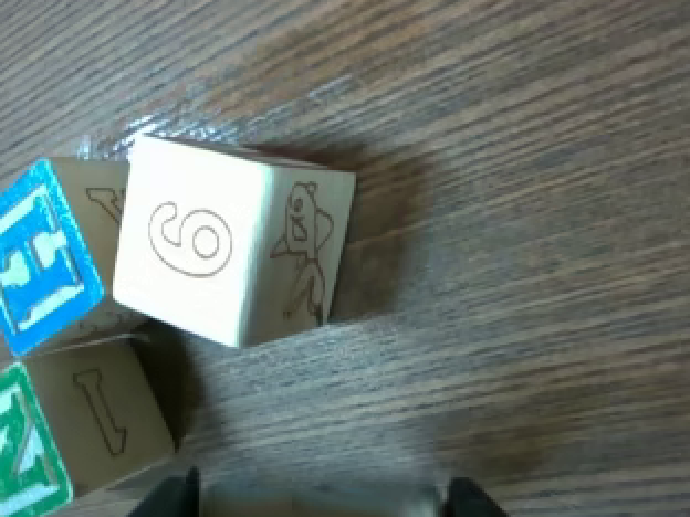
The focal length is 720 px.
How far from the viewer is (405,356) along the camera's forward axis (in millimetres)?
134

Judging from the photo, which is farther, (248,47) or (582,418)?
(248,47)

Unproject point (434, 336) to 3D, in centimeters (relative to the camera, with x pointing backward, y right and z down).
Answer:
(-13.1, 1.6, 1.4)

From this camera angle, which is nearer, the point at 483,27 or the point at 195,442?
the point at 483,27

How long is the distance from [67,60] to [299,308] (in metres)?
0.091

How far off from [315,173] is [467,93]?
30 millimetres

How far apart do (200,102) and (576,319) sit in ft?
0.286

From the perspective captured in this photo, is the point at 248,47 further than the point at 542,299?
Yes

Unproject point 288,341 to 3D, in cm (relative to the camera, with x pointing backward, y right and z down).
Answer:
(-14.5, -1.2, 1.7)

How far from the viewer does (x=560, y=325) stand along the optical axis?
12.0 centimetres

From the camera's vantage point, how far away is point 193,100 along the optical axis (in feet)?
0.499

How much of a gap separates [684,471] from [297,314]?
67 mm

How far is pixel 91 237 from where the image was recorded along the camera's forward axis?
13.0 cm

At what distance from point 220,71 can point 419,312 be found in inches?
2.56

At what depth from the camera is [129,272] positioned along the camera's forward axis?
0.123 metres

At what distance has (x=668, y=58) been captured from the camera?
0.361ft

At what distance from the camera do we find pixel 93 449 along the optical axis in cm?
14.2

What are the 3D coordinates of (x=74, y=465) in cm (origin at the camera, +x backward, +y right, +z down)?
(-13.7, -5.2, 4.0)

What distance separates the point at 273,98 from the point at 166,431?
3.05 inches

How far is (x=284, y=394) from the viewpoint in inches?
5.77

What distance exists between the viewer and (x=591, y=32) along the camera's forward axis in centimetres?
11.5
